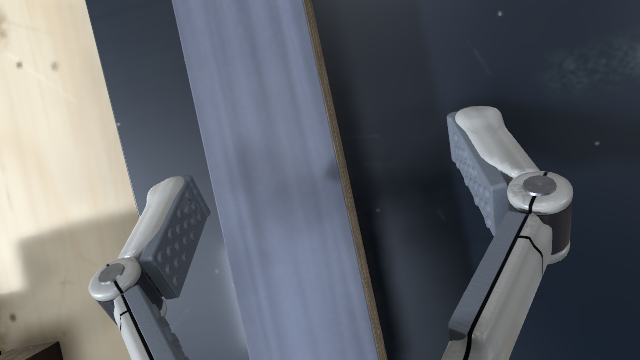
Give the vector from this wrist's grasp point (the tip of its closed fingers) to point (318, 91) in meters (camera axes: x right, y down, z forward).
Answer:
(-0.001, -0.032, 0.037)

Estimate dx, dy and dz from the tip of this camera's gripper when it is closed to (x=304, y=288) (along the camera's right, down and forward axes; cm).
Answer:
(-0.6, 4.2, 4.2)

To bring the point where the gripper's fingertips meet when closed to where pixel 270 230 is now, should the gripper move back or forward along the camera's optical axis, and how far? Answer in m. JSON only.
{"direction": "forward", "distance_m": 0.042}

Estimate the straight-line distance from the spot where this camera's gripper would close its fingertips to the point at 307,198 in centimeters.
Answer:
4.1

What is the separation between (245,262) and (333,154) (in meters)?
0.054

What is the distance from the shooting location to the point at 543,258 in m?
0.085

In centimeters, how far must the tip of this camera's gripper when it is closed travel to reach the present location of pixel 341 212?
4.1

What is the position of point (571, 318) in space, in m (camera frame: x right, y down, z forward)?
(0.103, 0.057, 0.186)

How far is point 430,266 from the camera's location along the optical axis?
0.193 metres

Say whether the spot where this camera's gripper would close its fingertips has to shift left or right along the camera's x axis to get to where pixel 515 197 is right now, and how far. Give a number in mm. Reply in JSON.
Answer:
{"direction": "right", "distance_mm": 39}

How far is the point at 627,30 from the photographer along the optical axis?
0.177 metres

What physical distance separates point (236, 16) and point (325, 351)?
131 mm

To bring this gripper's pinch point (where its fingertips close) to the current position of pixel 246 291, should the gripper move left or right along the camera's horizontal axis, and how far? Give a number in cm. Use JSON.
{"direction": "left", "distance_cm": 2.8}

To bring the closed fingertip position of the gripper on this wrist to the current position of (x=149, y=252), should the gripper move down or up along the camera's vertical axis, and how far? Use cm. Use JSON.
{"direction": "down", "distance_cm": 1.8}

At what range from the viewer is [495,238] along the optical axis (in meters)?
0.084

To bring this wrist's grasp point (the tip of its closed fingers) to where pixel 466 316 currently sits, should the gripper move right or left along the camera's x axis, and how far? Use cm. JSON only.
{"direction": "right", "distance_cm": 2.3}

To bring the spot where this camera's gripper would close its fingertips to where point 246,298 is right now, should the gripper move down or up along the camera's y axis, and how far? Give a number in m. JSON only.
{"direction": "down", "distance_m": 0.046}

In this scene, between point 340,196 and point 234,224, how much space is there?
0.042 meters

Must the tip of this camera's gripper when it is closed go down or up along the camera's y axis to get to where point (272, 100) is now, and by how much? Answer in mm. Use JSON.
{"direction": "up", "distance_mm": 29}

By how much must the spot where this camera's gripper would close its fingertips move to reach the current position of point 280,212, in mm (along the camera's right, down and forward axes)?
(-15, 13, 42)
